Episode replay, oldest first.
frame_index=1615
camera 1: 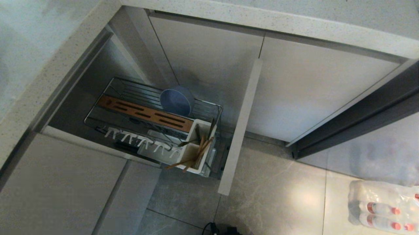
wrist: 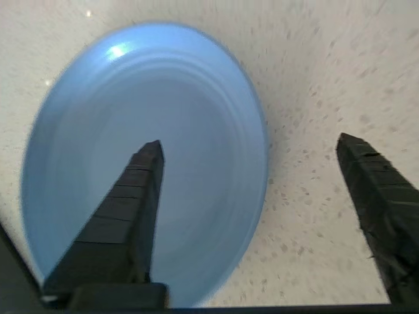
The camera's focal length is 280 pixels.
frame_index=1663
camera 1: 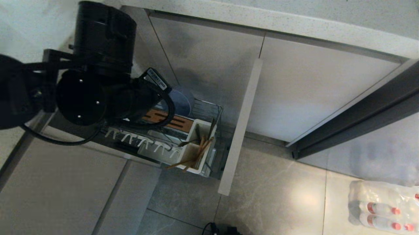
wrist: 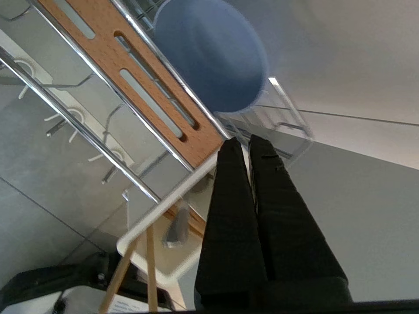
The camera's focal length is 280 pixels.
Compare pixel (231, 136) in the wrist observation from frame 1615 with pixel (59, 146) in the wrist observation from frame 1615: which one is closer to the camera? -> Pixel (231, 136) in the wrist observation from frame 1615 is nearer.
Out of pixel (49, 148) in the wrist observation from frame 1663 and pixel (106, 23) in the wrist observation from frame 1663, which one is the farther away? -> Pixel (49, 148) in the wrist observation from frame 1663 lies farther out.
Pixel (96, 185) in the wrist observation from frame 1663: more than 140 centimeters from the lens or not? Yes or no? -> No
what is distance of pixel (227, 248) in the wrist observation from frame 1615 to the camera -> I'd estimate 16.8 centimeters.
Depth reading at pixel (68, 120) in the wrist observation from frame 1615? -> Depth: 23.6 centimeters.
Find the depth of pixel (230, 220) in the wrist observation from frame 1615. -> Looks like 17.3 centimeters.
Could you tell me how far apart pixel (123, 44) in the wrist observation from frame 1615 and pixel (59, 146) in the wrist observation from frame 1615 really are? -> I get 9.8 centimeters.
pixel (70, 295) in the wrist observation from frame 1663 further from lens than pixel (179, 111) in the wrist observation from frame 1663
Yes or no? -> Yes
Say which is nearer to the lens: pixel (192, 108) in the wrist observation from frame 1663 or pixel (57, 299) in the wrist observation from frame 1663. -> Looks like pixel (192, 108) in the wrist observation from frame 1663.
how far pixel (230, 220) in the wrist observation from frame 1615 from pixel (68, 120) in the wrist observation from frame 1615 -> Roughly 15.6 centimeters.
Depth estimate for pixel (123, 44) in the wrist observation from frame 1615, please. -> Depth: 21.4 centimeters.
